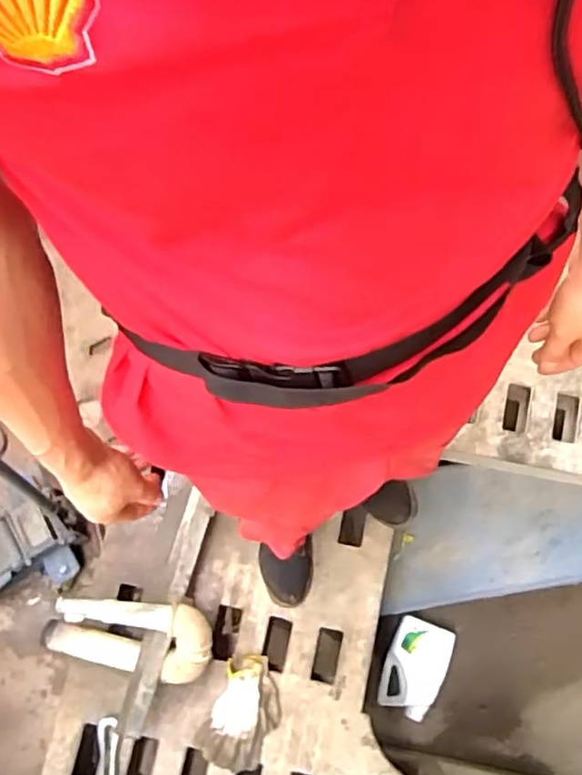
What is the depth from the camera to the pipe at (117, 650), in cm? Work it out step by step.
Opposite edges: (44, 638), (212, 645)
Physical span across the view ~ 33.4 cm
Span in pixels = sqrt((212 - 44)**2 + (645 - 638)**2) = 168 px
Focal length ~ 660 px
Depth = focal length * physical span / span in pixels = 660 * 33.4 / 168 = 131.2 cm
